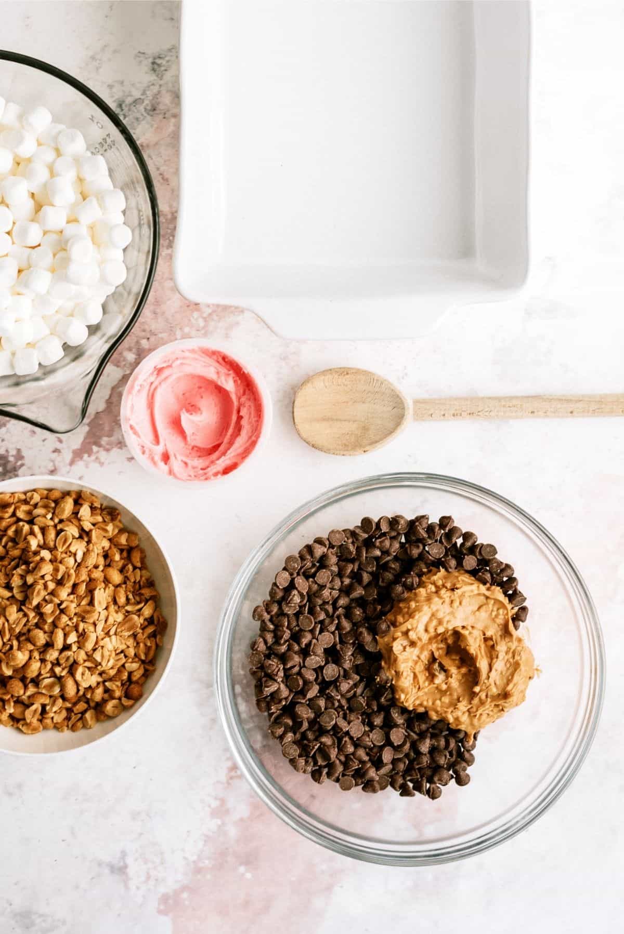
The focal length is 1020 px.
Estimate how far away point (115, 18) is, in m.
0.60
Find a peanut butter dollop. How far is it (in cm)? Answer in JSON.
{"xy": [456, 651], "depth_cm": 56.4}
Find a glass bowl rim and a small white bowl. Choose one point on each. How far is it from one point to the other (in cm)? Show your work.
Glass bowl rim: at (351, 839), depth ≈ 59.4 cm
Small white bowl: at (237, 360), depth ≈ 60.0 cm
Gap in the image plane ≈ 28.9 cm
Depth gap = 60.0 - 59.4 = 0.6 cm
Straight-line distance = √(gap in the image plane² + depth gap²) = √(28.9² + 0.6²) = 28.9 cm
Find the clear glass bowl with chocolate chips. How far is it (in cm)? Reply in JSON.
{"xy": [347, 692], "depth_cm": 57.0}
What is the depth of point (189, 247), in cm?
56.1
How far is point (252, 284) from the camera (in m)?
0.58
